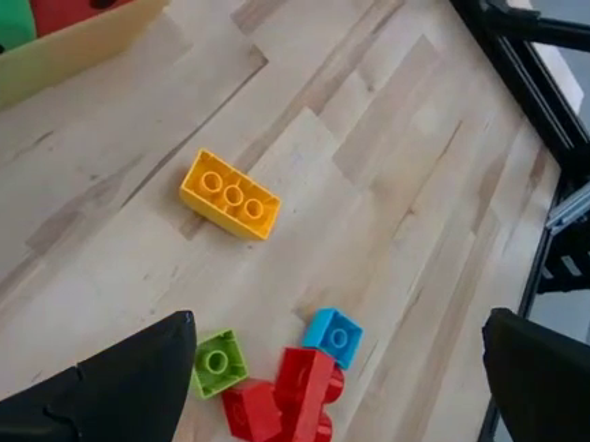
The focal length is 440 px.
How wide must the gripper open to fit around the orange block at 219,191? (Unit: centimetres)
3.5 centimetres
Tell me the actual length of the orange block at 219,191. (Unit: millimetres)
63 millimetres
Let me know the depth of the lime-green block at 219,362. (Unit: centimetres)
26.1 centimetres
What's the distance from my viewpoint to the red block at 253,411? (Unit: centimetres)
25.4 centimetres
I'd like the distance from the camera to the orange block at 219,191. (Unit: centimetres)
27.9 centimetres
